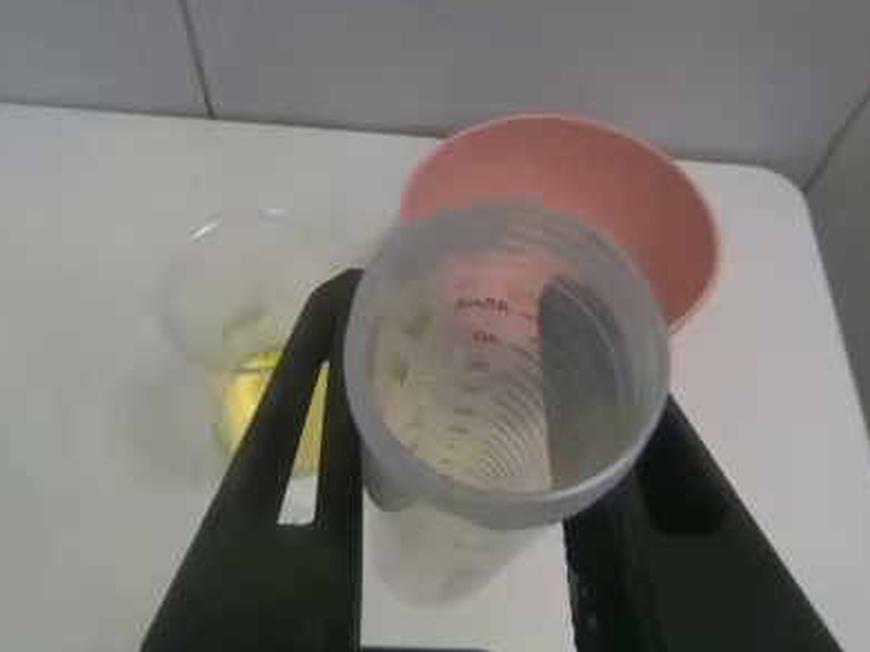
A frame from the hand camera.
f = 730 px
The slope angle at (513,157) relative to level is 69°.
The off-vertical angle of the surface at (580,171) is 23°.
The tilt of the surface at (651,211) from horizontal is 68°.
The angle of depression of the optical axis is 56°.
